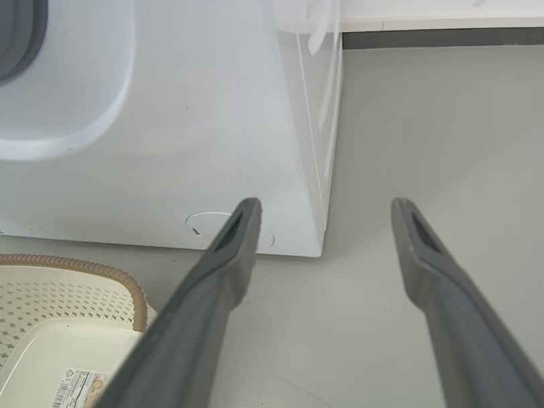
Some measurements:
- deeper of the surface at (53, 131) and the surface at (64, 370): The surface at (64, 370)
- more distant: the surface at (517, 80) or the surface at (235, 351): The surface at (517, 80)
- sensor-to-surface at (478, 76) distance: 65.3 cm
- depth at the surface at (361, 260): 47.8 cm
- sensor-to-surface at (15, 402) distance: 46.9 cm
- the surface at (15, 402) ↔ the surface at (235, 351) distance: 29.4 cm
